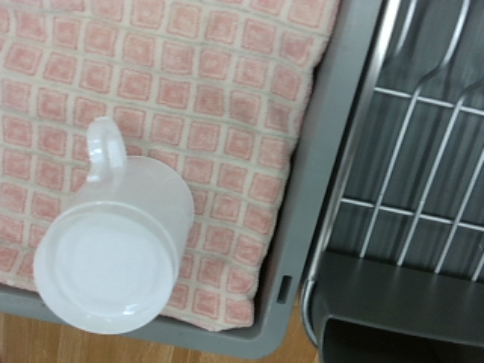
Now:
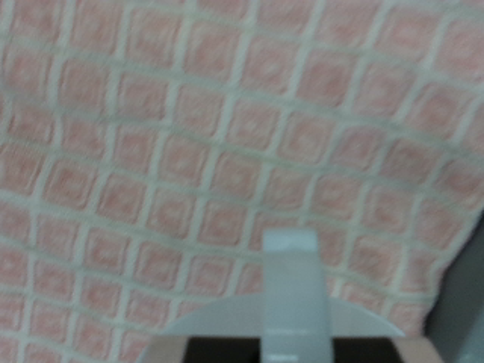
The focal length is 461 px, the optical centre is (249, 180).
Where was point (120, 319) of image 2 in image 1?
[67, 162]
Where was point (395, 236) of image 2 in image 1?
[258, 88]
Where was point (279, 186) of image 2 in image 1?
[173, 53]
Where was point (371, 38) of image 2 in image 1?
out of view
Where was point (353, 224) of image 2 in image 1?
[229, 81]
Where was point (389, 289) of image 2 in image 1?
[257, 127]
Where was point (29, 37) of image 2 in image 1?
out of view
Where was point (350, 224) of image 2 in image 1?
[227, 81]
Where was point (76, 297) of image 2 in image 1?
[34, 146]
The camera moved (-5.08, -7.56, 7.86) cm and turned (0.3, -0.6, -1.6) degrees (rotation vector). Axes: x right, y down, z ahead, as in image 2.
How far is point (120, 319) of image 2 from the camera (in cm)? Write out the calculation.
Match in image 1: (67, 162)
Lens distortion: small
Corrected for the turn = (67, 162) rotated by (-0.3, 0.6, 1.6) degrees = (73, 159)
Disparity in y = 159 - 319 = -160 px
Pixels from centre = 159 - 180 = -21 px
Depth = (focal length · move down - pixels from centre · move ahead) / disparity = (461 · (-7.56) - (-21) · 7.86) / (-160) = (-3485.16 - (-165.06)) / (-160) = -3320.1 / (-160) = 20.8 cm
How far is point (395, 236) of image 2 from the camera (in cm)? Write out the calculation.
Match in image 1: (258, 88)
Lens distortion: small
Corrected for the turn = (258, 88) rotated by (-0.3, 0.6, 1.6) degrees = (265, 91)
Disparity in y = 91 - 236 = -145 px
Pixels from centre = 91 - 180 = -89 px
Depth = (focal length · move down - pixels from centre · move ahead) / disparity = (461 · (-7.56) - (-89) · 7.86) / (-145) = (-3485.16 - (-699.54)) / (-145) = -2785.62 / (-145) = 19.2 cm
